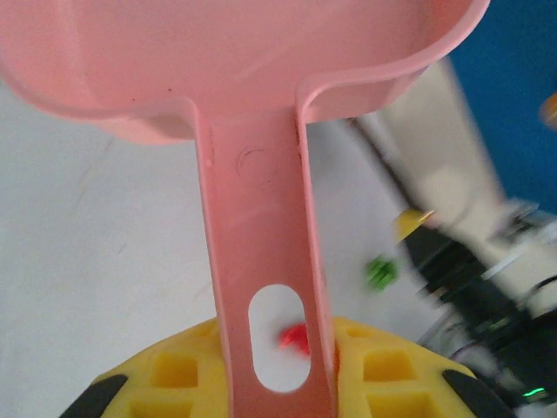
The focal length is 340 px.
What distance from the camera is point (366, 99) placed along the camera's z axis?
9.1 cm

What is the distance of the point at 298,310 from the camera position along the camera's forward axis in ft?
1.408

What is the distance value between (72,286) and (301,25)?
0.286 m

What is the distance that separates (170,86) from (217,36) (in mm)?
25

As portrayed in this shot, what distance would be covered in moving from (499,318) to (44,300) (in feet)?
1.288

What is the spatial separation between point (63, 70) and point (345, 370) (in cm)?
12.4

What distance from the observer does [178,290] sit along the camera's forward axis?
1.140 ft

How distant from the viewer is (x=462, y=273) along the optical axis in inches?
12.49

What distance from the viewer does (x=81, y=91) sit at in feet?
0.384

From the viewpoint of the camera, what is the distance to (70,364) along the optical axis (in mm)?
277

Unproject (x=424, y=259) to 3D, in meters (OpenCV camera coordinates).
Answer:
(0.145, 0.050, 0.340)

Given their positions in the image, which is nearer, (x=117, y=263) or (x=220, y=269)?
(x=220, y=269)

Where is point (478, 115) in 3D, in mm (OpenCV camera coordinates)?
(361, -169, 616)

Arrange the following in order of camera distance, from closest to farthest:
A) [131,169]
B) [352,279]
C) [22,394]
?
[22,394] < [131,169] < [352,279]

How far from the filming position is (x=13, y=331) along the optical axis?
10.32 inches

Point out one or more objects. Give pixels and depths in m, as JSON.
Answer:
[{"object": "pink dustpan", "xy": [262, 252], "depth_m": 0.081}]

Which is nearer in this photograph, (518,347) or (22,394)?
(22,394)

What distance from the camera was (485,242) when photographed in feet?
2.164
